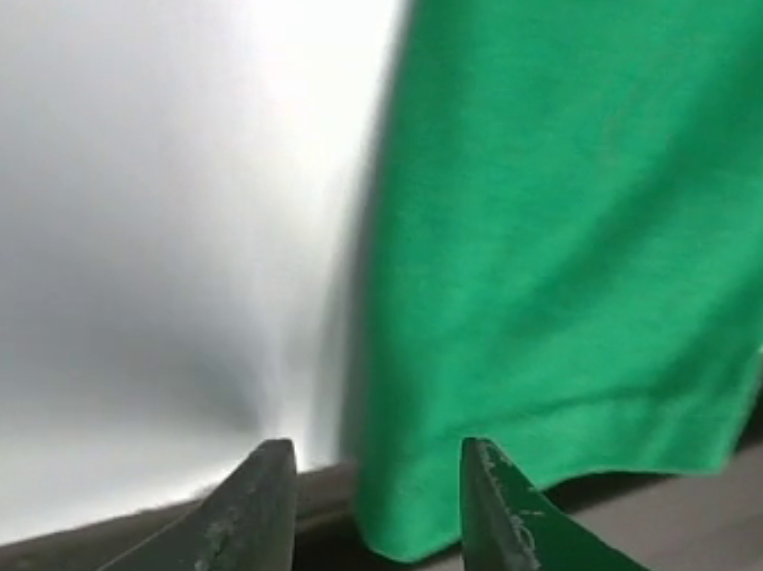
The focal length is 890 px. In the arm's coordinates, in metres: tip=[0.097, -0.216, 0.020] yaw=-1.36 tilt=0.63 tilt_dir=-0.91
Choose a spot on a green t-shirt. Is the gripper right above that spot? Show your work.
Green t-shirt: pixel (721, 55)
Where the gripper would land: (325, 398)
Error right in the image ~ 0.088 m
Error up in the image ~ 0.045 m
Image right, in the arm's axes = (cos(yaw), sin(yaw)) = (cos(-1.36), sin(-1.36)) = (0.209, -0.978)
Image up, in the arm's axes = (-sin(yaw), cos(yaw)) = (0.978, 0.209)
Move = error right * image right + error up * image up = 0.088 * (0.209, -0.978) + 0.045 * (0.978, 0.209) = (0.062, -0.077) m
Goal = tip + move = (0.097, -0.216) + (0.062, -0.077) = (0.159, -0.293) m
Distance to move = sqrt(0.062**2 + (-0.077)**2) = 0.099 m
Lined up (within 0.02 m)? 0.099 >= 0.02, so no
